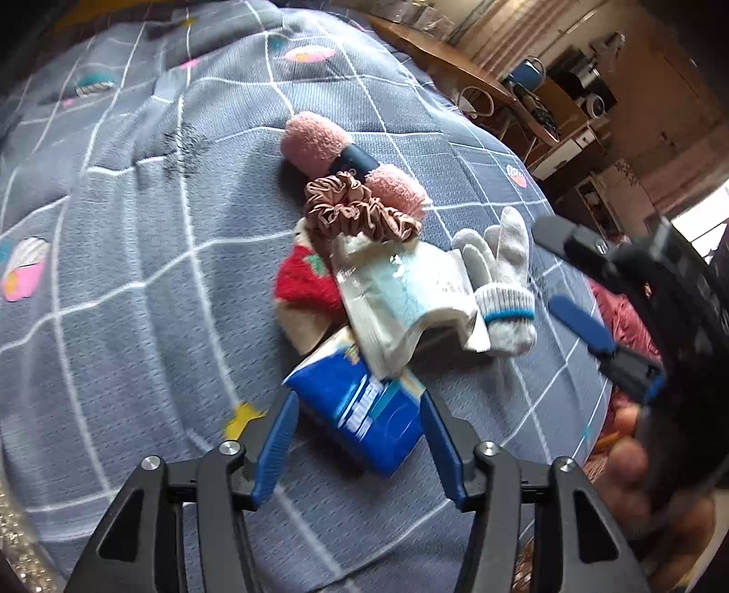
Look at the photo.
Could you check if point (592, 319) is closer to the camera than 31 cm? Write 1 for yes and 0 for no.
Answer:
1
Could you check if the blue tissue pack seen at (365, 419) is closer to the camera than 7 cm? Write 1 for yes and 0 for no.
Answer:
0
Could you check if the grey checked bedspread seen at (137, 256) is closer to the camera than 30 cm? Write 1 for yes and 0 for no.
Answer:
1
